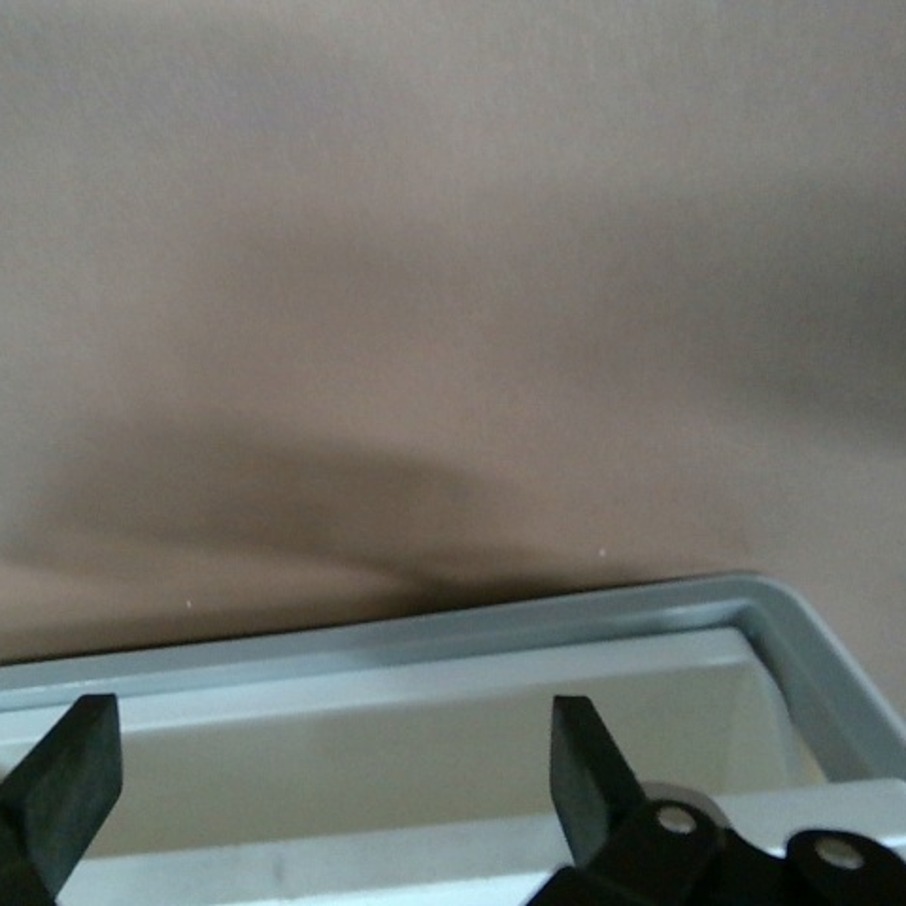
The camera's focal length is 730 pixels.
The straight-line distance between the gripper tips and the drawer at pixel x=338, y=708 is 3.7 centimetres.
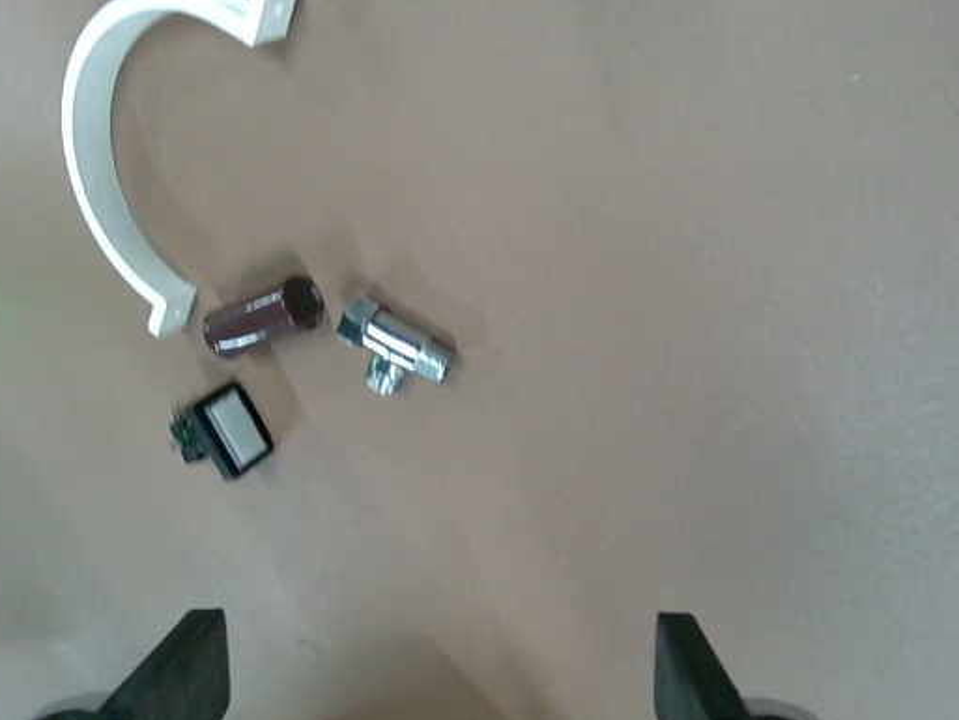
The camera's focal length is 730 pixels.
The straight-line distance between the gripper tips and the small square-faced switch at pixel x=225, y=432 is 28.6 centimetres.
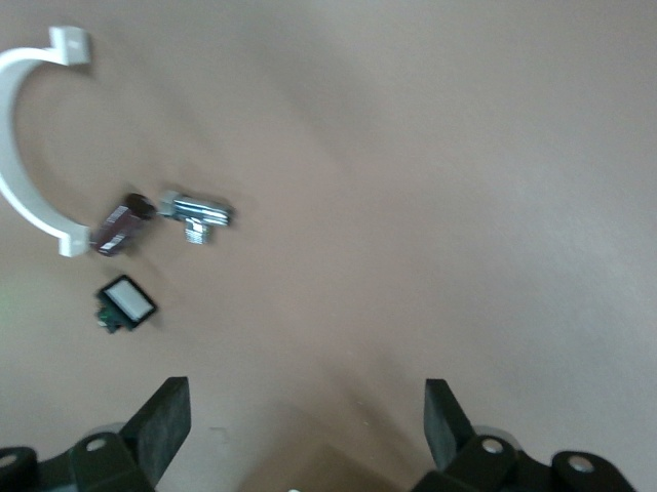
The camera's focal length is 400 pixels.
The straight-line distance between the gripper tips and the white curved clip at pixel x=8, y=162 is 38.2 centimetres.
